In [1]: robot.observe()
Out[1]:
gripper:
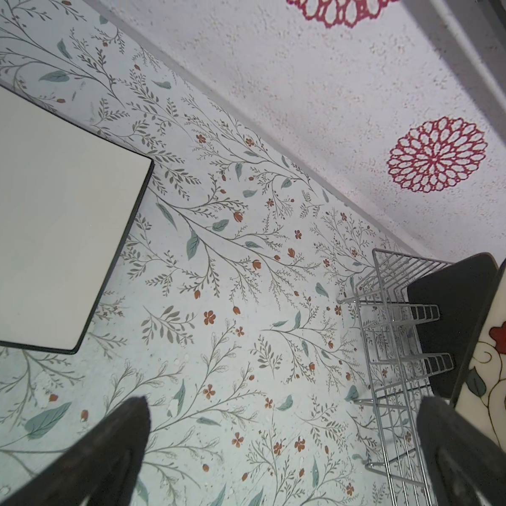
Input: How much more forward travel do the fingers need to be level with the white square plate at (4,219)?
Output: 18.3cm.
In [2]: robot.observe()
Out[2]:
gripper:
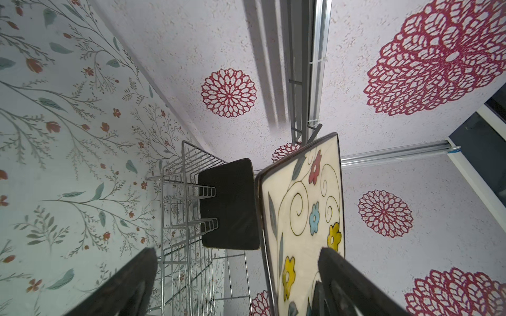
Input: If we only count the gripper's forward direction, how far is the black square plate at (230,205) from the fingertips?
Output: 30.8cm.
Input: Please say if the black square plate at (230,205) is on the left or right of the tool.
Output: Left.
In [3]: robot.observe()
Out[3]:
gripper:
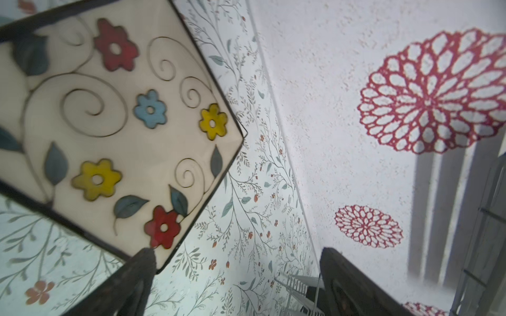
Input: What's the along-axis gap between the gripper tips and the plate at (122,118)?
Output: 10.9cm.
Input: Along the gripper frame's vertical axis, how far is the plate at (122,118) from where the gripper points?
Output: Up: 4.2cm.
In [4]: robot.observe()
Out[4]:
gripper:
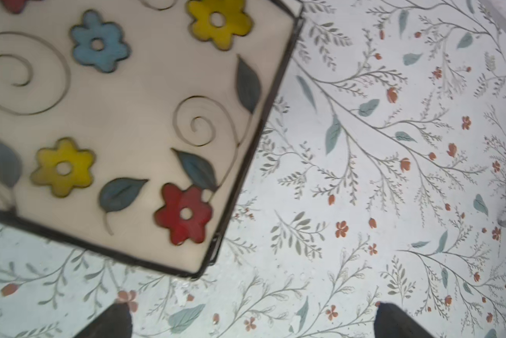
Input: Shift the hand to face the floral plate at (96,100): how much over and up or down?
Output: Left: 10.4cm and up: 4.7cm.
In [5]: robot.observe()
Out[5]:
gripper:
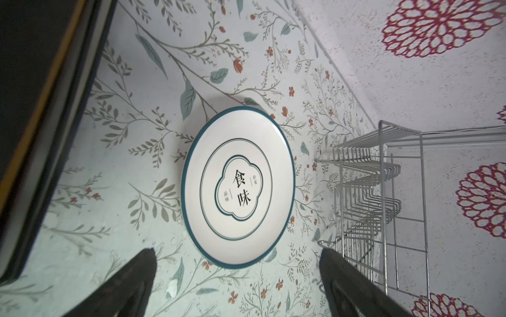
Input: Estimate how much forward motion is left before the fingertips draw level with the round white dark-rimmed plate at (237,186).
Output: 12.8cm.
